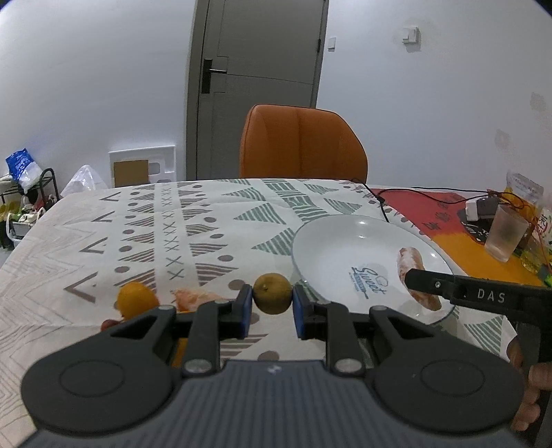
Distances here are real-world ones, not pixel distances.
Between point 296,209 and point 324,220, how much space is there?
0.100 m

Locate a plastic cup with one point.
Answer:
(505, 233)

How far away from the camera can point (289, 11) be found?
4.107 feet

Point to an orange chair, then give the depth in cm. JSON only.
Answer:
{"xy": [300, 145], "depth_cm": 83.0}

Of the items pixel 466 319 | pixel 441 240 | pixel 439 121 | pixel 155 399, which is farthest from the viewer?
pixel 439 121

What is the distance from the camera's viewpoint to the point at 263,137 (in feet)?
2.353

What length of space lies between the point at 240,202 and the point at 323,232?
170 mm

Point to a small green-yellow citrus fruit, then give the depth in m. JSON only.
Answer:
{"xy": [273, 293], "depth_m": 0.140}

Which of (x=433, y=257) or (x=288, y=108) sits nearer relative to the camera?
(x=433, y=257)

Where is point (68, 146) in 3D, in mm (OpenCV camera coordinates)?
(-1363, -555, 1221)

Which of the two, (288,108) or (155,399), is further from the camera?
(288,108)

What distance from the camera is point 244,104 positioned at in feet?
4.990

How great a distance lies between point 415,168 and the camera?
96.6 centimetres

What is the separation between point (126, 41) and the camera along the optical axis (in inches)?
41.27

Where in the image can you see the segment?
(411, 265)

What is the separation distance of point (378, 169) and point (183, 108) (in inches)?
47.54

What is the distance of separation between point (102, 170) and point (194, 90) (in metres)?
0.802

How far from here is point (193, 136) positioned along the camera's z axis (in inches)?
59.98

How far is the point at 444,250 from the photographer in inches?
15.41

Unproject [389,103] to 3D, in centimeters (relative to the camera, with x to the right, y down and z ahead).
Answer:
(55.4, -60.8, 103.2)

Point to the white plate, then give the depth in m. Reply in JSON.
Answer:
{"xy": [331, 248], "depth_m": 0.327}

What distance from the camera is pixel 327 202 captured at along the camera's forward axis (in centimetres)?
48.1
